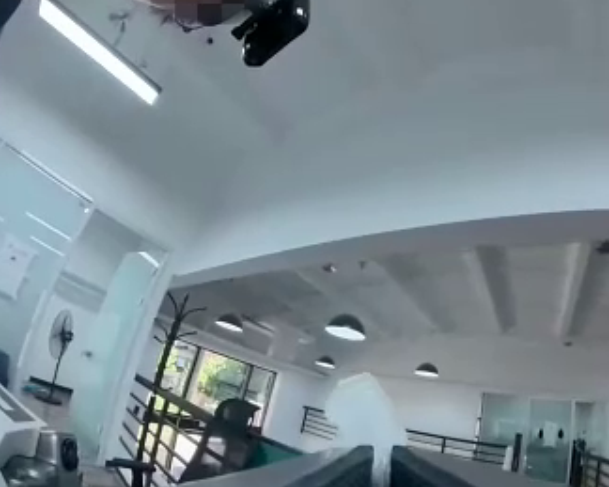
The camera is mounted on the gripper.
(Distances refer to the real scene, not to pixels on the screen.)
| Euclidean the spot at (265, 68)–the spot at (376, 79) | 1.01 m |
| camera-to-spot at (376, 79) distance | 2.33 m |
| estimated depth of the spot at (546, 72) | 1.38 m |
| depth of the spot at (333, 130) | 2.58 m |
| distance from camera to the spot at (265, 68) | 2.61 m |
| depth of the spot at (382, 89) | 2.38 m |
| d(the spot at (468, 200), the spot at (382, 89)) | 1.64 m |
